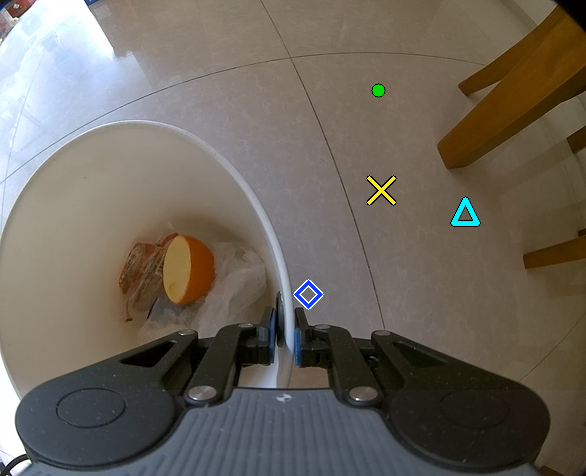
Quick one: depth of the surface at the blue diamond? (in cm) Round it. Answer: Close to 35 cm.
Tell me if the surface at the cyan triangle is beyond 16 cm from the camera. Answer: yep
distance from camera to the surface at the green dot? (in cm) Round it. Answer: Around 42 cm.
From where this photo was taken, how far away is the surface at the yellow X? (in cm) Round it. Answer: Close to 38 cm.
